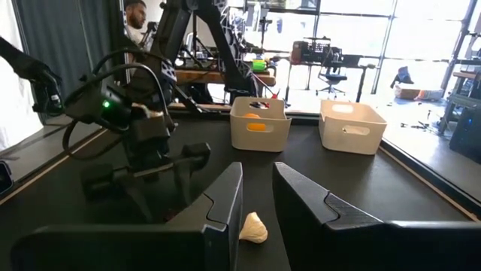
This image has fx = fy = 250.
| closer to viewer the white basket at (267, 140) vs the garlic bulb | the garlic bulb |
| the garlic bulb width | 1 in |
